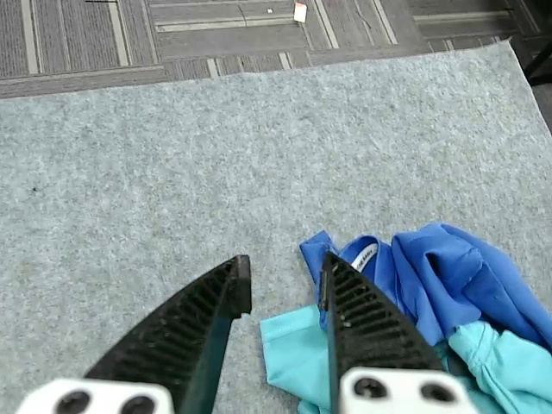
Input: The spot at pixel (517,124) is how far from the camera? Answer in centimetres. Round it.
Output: 37 centimetres
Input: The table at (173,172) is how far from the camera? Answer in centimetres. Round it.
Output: 30 centimetres
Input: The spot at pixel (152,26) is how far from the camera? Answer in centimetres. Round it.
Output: 105 centimetres
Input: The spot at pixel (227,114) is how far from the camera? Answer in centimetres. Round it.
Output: 32 centimetres
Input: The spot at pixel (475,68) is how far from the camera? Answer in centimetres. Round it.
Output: 38 centimetres
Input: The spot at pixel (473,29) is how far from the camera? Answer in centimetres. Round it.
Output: 127 centimetres
